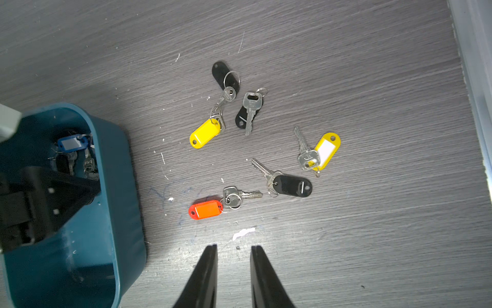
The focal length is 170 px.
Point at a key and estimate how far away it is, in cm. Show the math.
Pixel: (291, 185)
Endpoints: (275, 192), (282, 173)
Span in the image = sqrt((282 - 275)^2 + (192 - 173)^2) = 20 px
Actual span ≈ 2.6 cm
Depth = focal length * actual span / span in the image = 170 * 2.6 / 20 = 22.1 cm
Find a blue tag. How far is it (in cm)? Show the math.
Pixel: (75, 142)
Endpoints: (58, 146), (87, 140)
Span in the image = sqrt((87 - 58)^2 + (146 - 140)^2) = 30 px
Actual span ≈ 4.3 cm
Depth = focal length * actual span / span in the image = 170 * 4.3 / 30 = 24.4 cm
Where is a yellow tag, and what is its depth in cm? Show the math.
Pixel: (209, 130)
Endpoints: (191, 145), (218, 121)
Span in the image = sqrt((218 - 191)^2 + (145 - 121)^2) = 36 px
Actual span ≈ 5.0 cm
Depth = focal length * actual span / span in the image = 170 * 5.0 / 36 = 23.6 cm
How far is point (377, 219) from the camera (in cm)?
20.9
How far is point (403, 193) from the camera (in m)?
0.20
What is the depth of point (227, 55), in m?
0.24
